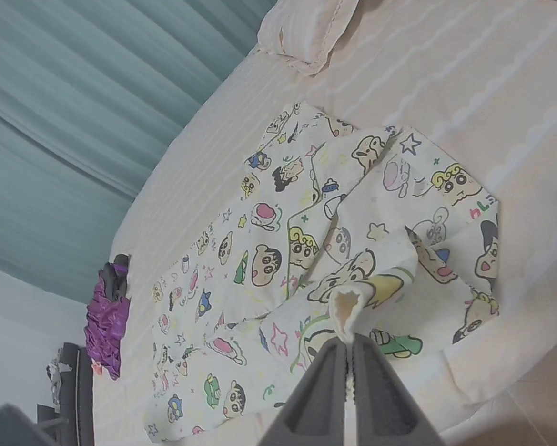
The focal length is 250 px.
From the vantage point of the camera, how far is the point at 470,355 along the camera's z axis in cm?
12.5

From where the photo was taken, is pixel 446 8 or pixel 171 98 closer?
pixel 446 8

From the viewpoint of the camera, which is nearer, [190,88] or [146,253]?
[146,253]

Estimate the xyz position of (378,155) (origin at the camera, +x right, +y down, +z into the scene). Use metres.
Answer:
(0.105, -0.074, 0.244)

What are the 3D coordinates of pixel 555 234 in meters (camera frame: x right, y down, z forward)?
(0.195, 0.012, 0.105)

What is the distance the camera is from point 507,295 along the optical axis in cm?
12.2

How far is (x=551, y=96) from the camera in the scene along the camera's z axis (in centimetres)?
12.2

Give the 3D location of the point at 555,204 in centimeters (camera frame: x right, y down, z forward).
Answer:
(20.4, -1.2, 10.9)

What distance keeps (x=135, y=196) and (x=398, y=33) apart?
1.935 meters

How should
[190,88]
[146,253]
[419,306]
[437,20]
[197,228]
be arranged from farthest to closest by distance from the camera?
[190,88]
[146,253]
[197,228]
[437,20]
[419,306]

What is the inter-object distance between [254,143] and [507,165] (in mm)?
448

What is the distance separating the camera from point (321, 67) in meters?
0.449

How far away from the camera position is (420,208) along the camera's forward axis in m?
0.193

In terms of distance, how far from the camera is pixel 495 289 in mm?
130

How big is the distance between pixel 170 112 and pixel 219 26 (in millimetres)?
607

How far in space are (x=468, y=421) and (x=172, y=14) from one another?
1840mm

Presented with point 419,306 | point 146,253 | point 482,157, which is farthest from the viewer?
point 146,253

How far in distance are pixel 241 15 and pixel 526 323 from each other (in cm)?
177.9

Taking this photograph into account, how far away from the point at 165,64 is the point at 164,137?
0.463 metres

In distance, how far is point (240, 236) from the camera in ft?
1.283

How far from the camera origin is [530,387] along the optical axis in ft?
0.306

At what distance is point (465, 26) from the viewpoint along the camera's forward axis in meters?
0.226

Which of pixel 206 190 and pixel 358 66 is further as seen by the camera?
pixel 206 190
